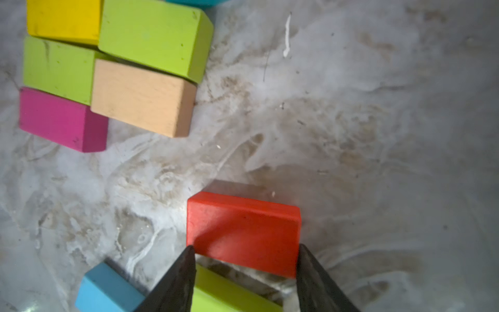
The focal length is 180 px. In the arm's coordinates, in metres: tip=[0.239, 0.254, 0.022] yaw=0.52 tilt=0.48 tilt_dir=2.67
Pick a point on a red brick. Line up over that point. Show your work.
Red brick: pixel (243, 232)
Spot straight below the gripper: (247, 254)
Offset right in the image ≈ 0.000 m
Offset up in the image ≈ 0.015 m
Image right, in the arm's axes = (cos(yaw), sin(yaw)) = (cos(0.52), sin(0.52)) = (0.868, 0.497)
Image up, in the arm's axes = (-sin(yaw), cos(yaw)) = (-0.497, 0.868)
Move = offset right × image right + offset up × image up = 0.000 × (0.868, 0.497) + 0.015 × (-0.497, 0.868) = (-0.007, 0.013) m
Target = tip + move = (0.239, 0.254) + (-0.007, 0.013) = (0.232, 0.267) m
Length of the move = √((-0.007)² + 0.013²) = 0.015 m
Lined up before moving (within 0.02 m)? 0.015 < 0.02, so yes
